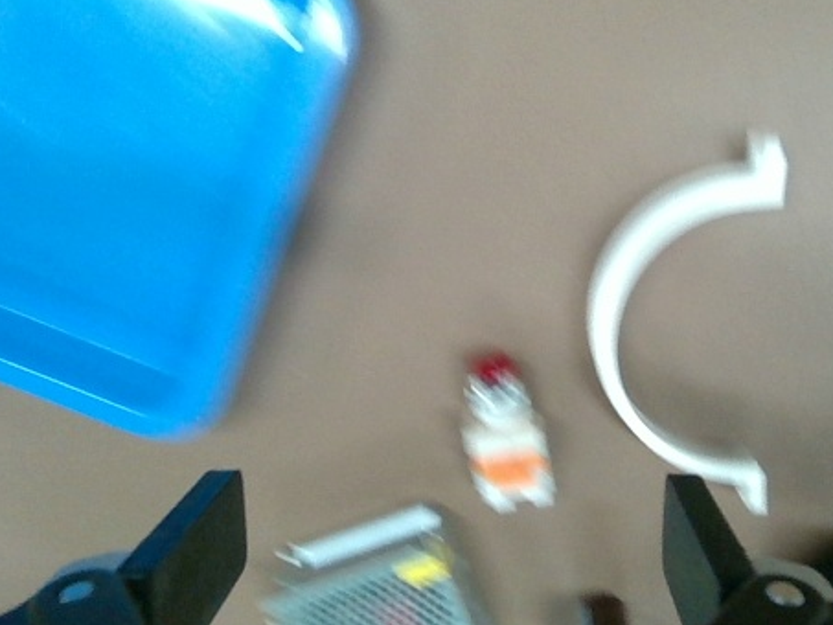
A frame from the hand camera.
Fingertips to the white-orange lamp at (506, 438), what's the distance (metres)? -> 0.215 m.
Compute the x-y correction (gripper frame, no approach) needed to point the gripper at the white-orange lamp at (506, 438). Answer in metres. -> Right: 0.014 m / down: 0.059 m.
